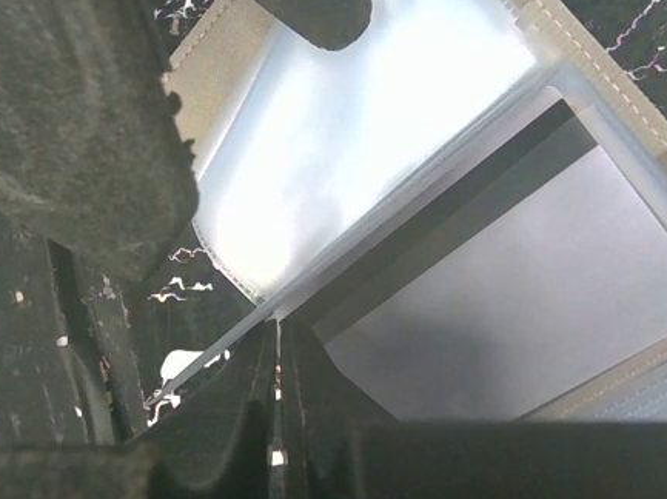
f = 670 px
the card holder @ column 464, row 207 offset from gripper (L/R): right by 0.039 metres
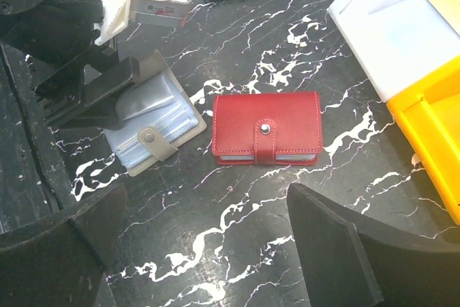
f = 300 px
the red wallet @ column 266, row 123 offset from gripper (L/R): right by 0.057 metres
